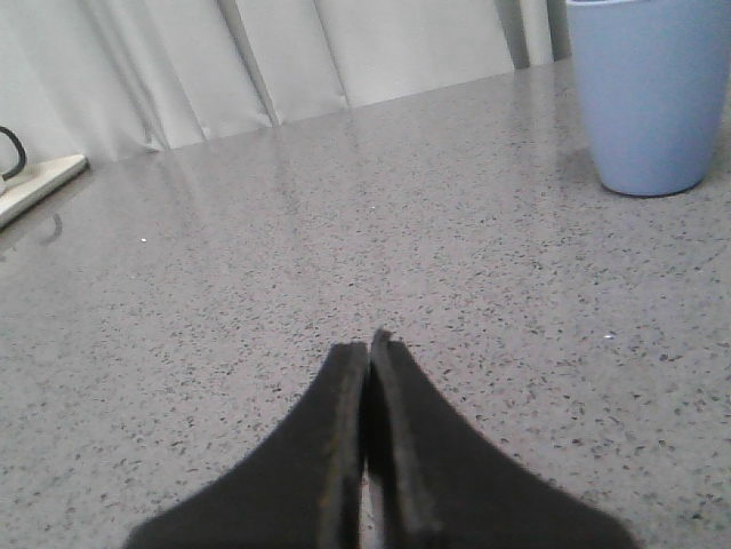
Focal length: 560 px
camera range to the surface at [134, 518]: 20 cm
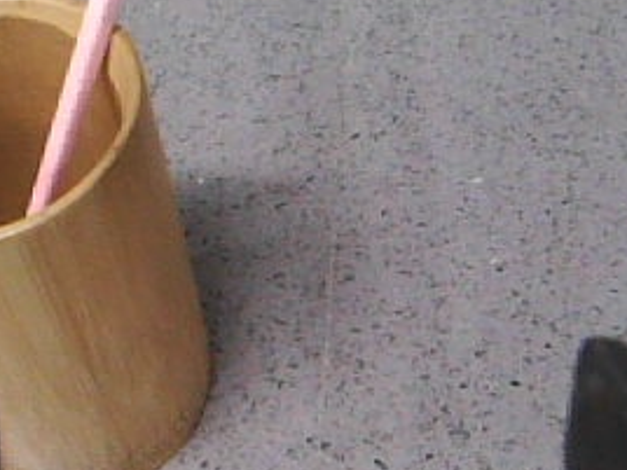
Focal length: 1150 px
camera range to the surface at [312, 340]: 38 cm
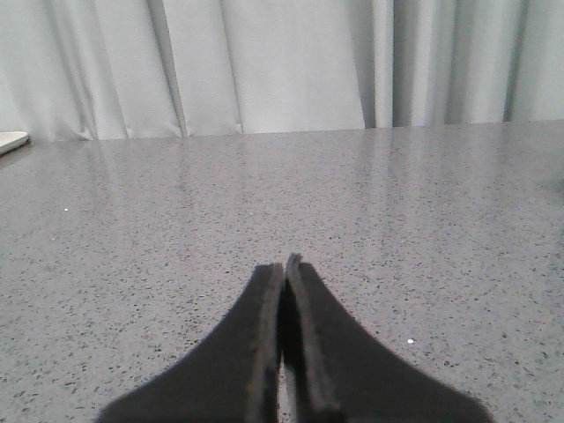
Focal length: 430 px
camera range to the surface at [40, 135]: 70 cm
